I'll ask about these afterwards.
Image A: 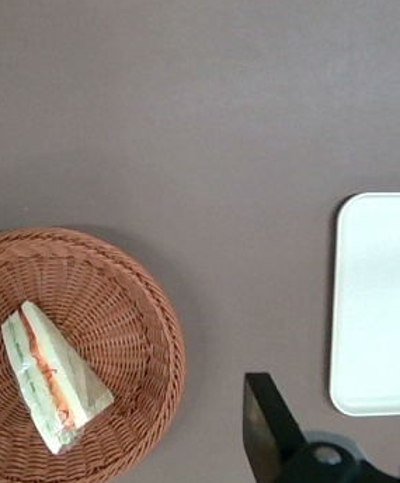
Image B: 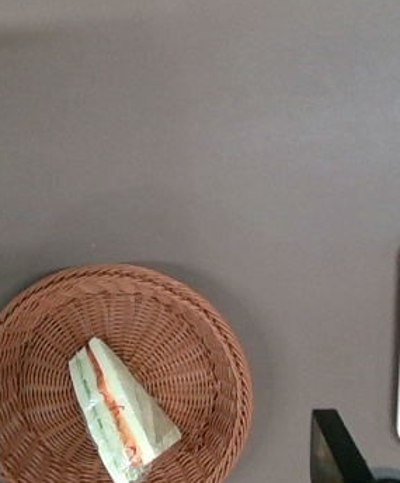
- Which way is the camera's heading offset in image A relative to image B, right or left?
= right
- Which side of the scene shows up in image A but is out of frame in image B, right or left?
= right
